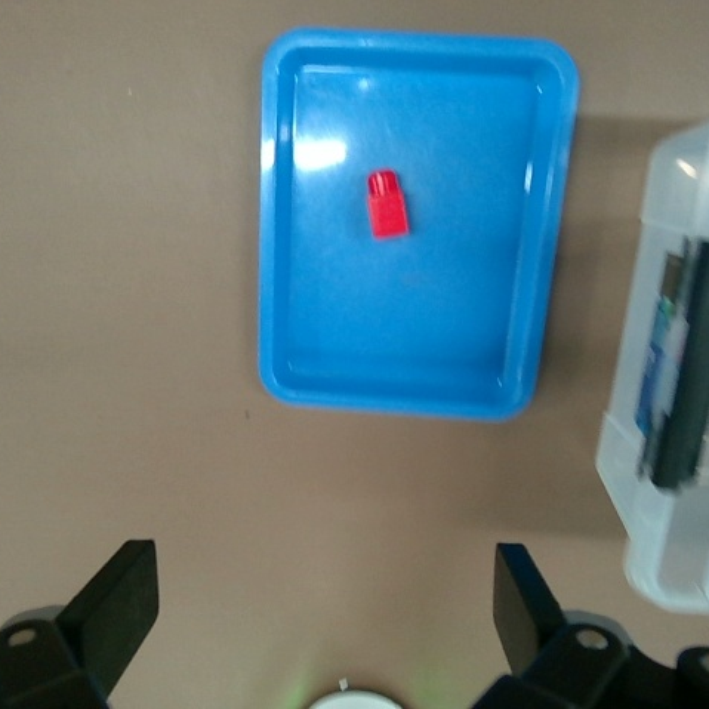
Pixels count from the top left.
<question>How far ahead along the tool axis is the blue tray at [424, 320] from the TCP? No need to be exact.</question>
<answer>40 centimeters</answer>
<question>gripper has to go left to reach the blue tray? Answer yes or no.</question>
<answer>no</answer>
<question>Based on the wrist camera image, which vertical direction must the end effector shift to point directly at the blue tray?</question>
<answer>up</answer>
